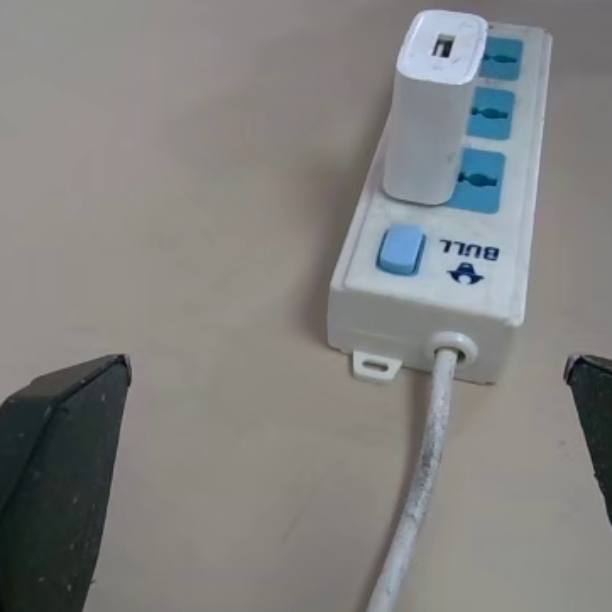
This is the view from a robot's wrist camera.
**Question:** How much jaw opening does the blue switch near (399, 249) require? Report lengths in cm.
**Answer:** 1.2

